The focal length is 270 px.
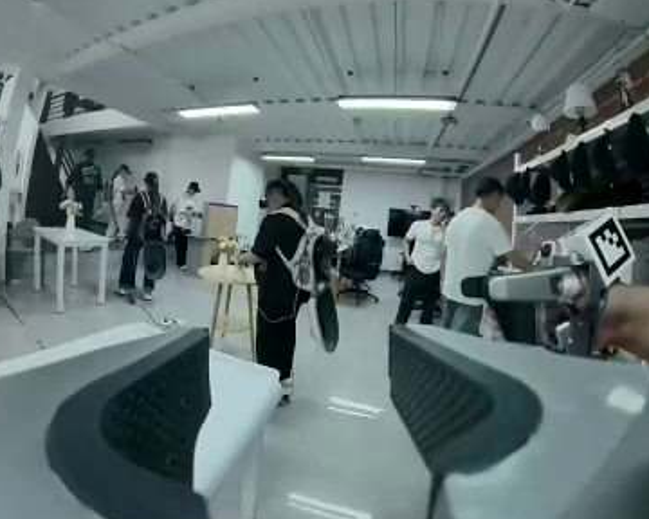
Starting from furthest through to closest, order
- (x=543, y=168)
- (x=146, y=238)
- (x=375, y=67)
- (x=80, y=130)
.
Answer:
(x=80, y=130)
(x=146, y=238)
(x=375, y=67)
(x=543, y=168)

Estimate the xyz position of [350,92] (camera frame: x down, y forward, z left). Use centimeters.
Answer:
(-205.4, 298.5, -36.5)

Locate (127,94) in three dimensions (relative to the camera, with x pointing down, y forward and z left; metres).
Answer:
(-2.390, 3.024, 3.026)

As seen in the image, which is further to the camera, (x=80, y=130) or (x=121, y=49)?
(x=80, y=130)

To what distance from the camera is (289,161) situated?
14.382 ft

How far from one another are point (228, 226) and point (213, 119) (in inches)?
72.80

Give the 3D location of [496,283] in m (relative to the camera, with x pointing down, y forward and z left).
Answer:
(0.031, 0.264, -0.175)

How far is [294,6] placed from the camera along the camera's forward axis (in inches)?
51.90

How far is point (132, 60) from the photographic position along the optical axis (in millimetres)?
2105

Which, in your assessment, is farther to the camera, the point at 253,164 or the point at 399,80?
the point at 253,164

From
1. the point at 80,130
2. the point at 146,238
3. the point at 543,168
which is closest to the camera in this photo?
the point at 543,168

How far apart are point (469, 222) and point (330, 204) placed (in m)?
2.905

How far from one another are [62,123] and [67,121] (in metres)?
0.242

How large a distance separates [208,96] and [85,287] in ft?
10.027

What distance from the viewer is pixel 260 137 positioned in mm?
4316

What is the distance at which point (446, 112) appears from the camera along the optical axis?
10.480 ft

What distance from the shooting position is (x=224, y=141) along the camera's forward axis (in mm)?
4150

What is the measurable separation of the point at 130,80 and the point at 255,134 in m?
2.129

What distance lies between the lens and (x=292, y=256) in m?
1.694

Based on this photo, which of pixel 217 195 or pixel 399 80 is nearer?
pixel 399 80

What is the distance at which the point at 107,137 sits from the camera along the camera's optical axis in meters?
4.157

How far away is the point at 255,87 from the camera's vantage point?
2.913 m

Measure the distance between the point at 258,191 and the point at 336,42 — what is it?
3.229 metres
